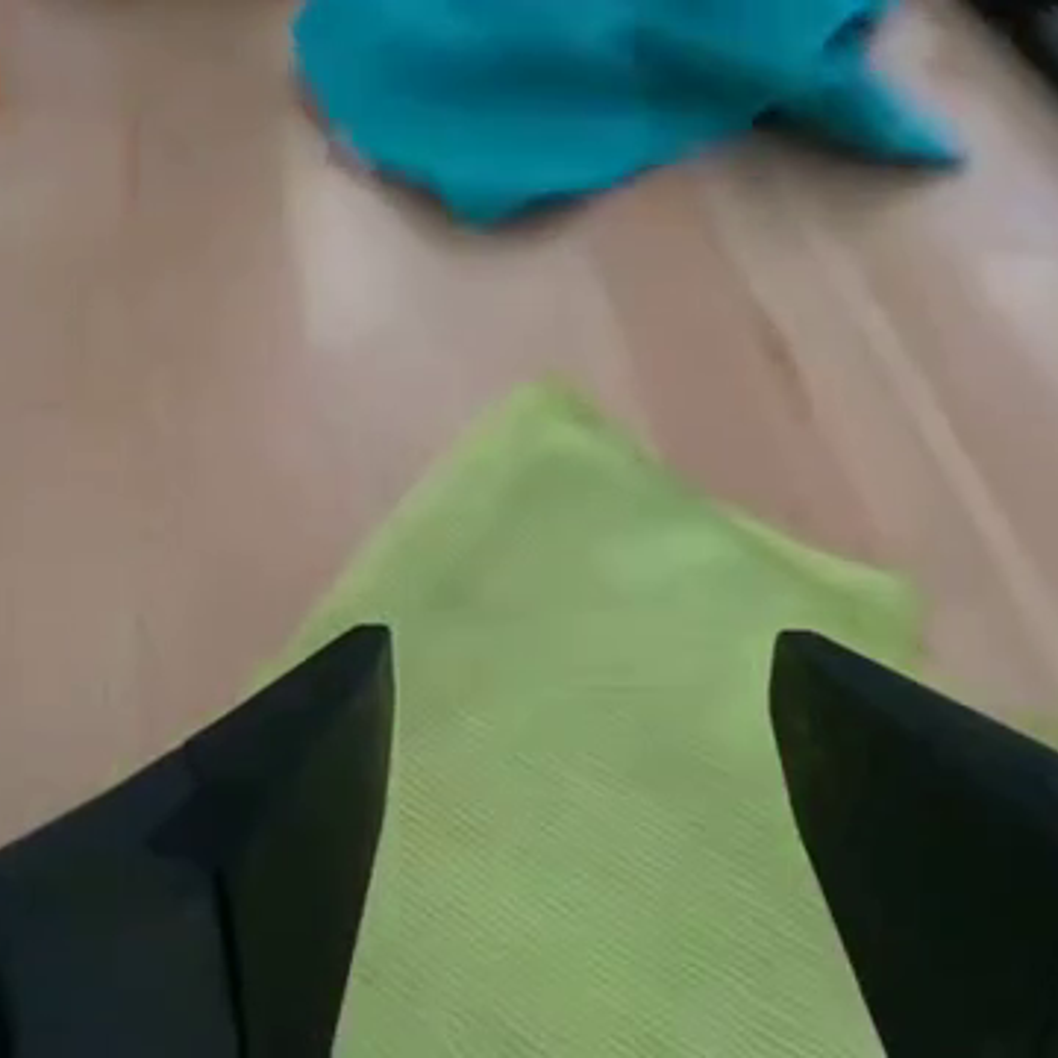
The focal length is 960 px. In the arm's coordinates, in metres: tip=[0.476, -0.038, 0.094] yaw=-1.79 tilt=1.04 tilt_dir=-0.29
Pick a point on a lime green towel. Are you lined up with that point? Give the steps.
Lime green towel: pixel (595, 921)
Going straight down, the gripper lands at: (480, 949)
Gap right in the image ≈ 0.023 m
Gap up in the image ≈ 0.006 m
Image right, in the arm's axes = (cos(yaw), sin(yaw)) = (cos(-1.79), sin(-1.79)) = (-0.217, -0.976)
Image up, in the arm's axes = (-sin(yaw), cos(yaw)) = (0.976, -0.217)
Move = gap right × image right + gap up × image up = 0.023 × (-0.217, -0.976) + 0.006 × (0.976, -0.217) = (0.001, -0.024) m
Goal = tip + move = (0.476, -0.038) + (0.001, -0.024) = (0.477, -0.062) m
Length of the move = √(0.001² + (-0.024)²) = 0.024 m
Lined up (within 0.02 m)? 0.024 ≥ 0.02, so no
